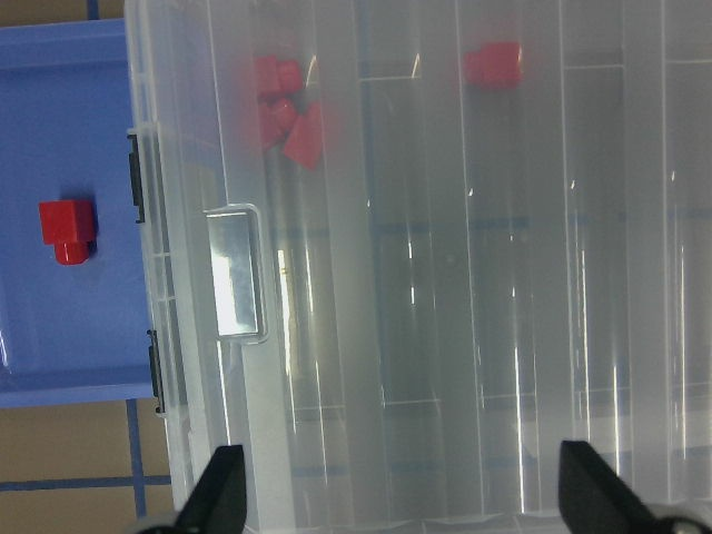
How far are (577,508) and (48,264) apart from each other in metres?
0.50

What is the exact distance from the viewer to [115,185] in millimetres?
470

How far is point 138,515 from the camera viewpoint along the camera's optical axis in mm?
502

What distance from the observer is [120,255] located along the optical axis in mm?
480

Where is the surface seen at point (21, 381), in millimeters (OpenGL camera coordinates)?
(-319, -107, -481)

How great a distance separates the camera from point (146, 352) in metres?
0.49

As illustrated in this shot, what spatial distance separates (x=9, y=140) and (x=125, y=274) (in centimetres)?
15.4

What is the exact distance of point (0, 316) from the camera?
0.48 m

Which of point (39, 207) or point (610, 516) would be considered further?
point (39, 207)

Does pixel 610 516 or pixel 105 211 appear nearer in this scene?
pixel 610 516

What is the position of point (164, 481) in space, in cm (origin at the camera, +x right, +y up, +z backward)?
(-19.4, -20.8, -50.0)

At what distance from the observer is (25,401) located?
46.4 cm

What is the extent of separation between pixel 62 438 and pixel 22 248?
0.601ft

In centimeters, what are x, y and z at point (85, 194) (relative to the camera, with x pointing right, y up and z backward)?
(-25.4, 6.5, -47.2)

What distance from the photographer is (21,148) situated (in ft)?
1.52

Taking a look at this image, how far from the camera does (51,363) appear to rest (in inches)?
19.39

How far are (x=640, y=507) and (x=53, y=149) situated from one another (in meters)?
0.51

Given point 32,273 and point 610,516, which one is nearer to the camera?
point 610,516

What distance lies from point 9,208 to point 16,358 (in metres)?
0.14

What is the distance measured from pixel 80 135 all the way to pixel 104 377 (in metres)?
0.22

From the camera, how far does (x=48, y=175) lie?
18.45 inches
